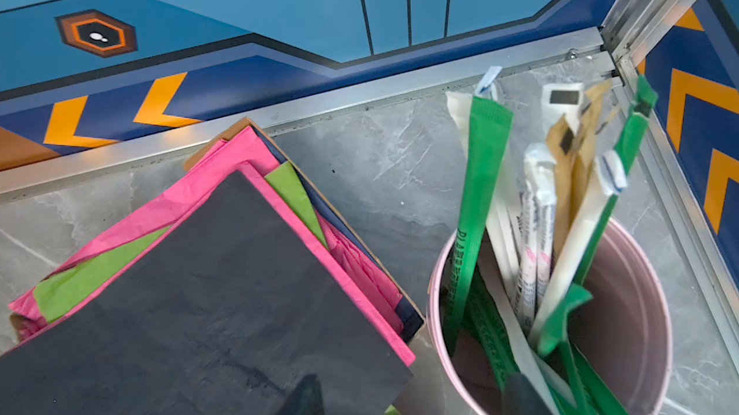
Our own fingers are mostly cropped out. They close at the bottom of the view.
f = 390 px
Distance from the claw tips to the green packet near column 490, row 119 is estimated at 7.8 centimetres.
